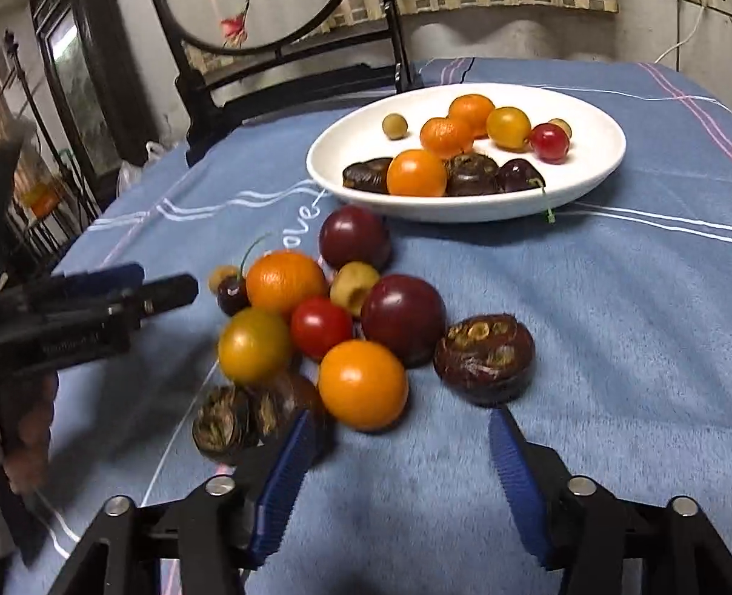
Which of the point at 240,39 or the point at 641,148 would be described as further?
the point at 240,39

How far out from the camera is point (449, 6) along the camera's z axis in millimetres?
750

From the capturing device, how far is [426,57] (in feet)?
3.136

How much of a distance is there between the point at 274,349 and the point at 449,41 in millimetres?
1107

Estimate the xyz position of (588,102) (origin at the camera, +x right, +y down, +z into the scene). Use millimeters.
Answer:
(256, -238, 341)

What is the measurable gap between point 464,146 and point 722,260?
0.665ft

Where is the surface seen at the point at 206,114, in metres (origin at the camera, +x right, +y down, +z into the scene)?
(-0.270, -0.303, 0.526)

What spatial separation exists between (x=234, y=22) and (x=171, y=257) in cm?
36.3

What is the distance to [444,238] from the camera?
0.703 feet

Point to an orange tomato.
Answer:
[363,383]

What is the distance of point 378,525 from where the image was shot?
11.8 cm

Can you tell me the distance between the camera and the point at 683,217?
0.178 metres

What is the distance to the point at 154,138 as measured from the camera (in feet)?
4.563

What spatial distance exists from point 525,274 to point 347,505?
14.2cm

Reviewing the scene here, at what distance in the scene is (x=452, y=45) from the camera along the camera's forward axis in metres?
0.903

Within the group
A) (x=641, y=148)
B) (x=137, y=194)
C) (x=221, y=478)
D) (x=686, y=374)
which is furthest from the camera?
(x=137, y=194)

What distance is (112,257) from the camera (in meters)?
0.351

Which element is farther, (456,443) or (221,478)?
(456,443)

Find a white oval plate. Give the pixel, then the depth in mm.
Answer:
(595, 173), 175 mm

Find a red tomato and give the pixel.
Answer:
(320, 328)

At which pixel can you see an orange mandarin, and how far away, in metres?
(286,282), 0.184 metres
